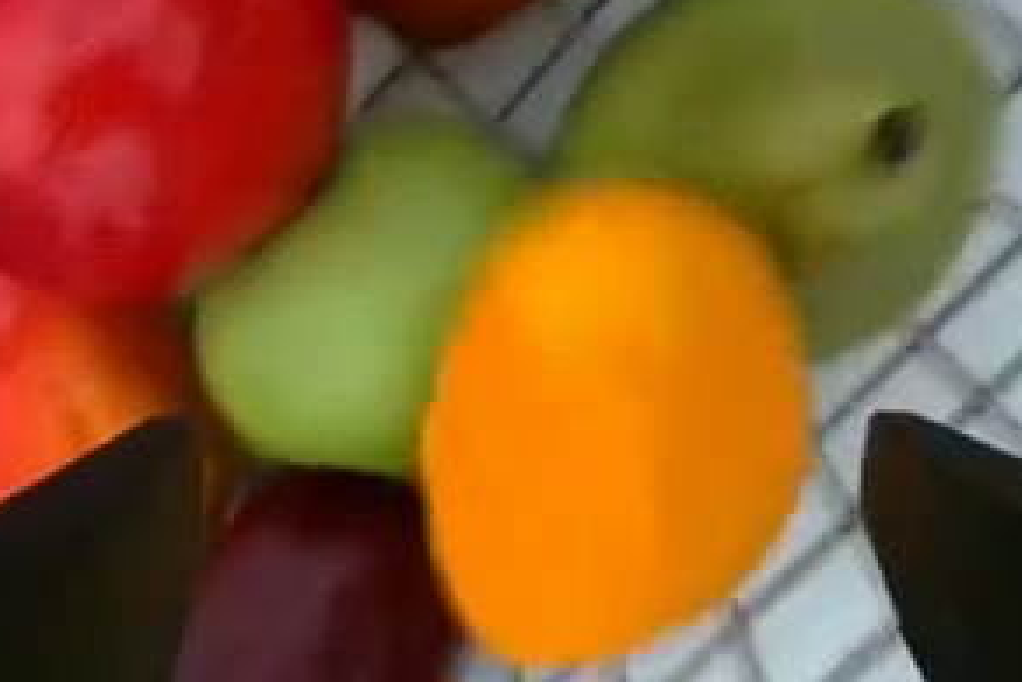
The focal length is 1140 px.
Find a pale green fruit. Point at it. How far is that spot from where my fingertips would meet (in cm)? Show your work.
Where the fingertips would meet: at (544, 456), depth: about 11.0 cm
Pale green fruit: at (792, 92), depth: about 15.8 cm
Ahead = object depth - fingertip depth = 15.8 - 11.0 = 4.8 cm
Right of the fingertips: about 3.9 cm
Down from the fingertips: about -4.2 cm
Straight-line distance = sqrt(ahead^2 + right^2 + down^2) = sqrt(4.8^2 + 3.9^2 + (-4.2)^2) = 7.5 cm
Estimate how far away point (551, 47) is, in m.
0.246
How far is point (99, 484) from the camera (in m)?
0.085
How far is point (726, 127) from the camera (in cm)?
16.4
